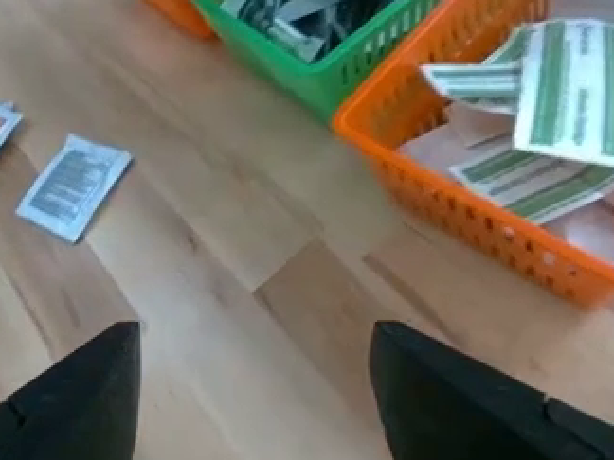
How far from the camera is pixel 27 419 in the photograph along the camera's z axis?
0.211ft

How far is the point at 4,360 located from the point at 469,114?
230 mm

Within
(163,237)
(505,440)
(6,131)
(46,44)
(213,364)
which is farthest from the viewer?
(46,44)

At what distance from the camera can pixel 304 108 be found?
1.014 ft

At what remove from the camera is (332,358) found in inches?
9.51

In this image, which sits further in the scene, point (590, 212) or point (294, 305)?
point (294, 305)

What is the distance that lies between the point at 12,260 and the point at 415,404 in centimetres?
26.8

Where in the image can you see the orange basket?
(501, 239)

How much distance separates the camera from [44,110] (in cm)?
35.4

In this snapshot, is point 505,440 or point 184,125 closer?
point 505,440

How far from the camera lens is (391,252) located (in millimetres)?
260

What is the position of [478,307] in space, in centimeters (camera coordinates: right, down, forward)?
(6.2, 2.9, 24.1)

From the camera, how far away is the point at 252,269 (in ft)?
0.883

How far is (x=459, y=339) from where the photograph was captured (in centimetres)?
23.7

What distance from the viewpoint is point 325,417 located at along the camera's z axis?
231 millimetres

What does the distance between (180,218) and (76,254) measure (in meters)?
0.057

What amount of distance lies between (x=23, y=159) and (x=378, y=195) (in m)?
0.205

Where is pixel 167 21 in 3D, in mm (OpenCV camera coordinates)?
(-86, -129, 370)
